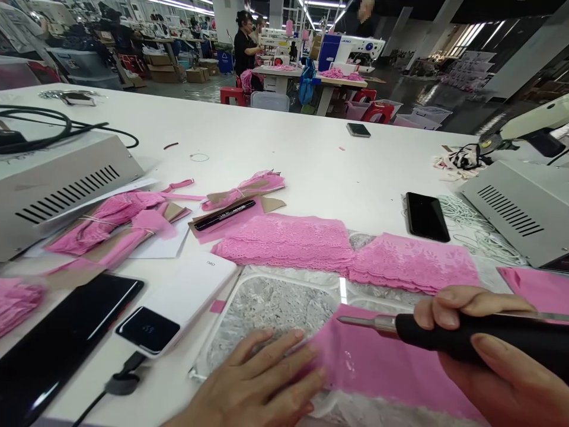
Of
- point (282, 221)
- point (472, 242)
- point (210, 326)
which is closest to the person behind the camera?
point (210, 326)

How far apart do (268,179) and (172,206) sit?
208 mm

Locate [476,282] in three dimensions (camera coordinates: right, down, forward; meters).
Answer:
(0.301, 0.143, 0.297)

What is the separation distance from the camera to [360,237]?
356mm

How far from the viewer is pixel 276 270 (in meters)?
0.283

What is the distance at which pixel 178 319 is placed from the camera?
20.9cm

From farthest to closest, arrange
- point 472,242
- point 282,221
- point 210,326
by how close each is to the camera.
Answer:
point 472,242 → point 282,221 → point 210,326

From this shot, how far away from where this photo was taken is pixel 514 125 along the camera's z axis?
634 mm

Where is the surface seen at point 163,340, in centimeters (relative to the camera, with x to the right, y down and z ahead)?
(-12.9, 18.0, 19.6)

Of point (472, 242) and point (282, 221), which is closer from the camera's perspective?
point (282, 221)

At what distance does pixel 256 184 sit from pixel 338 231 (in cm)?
21.4

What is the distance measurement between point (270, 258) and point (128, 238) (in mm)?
220

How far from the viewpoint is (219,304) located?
0.809ft

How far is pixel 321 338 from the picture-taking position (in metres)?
0.224

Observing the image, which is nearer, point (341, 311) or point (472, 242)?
point (341, 311)

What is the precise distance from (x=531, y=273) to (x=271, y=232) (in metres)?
0.437

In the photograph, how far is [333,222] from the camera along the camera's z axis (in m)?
0.348

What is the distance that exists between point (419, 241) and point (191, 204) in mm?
443

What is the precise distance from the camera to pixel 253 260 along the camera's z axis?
0.930 feet

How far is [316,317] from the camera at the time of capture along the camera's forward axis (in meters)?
0.241

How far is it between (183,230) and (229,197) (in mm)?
118

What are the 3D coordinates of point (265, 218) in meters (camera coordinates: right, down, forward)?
(-0.034, 0.011, 0.339)
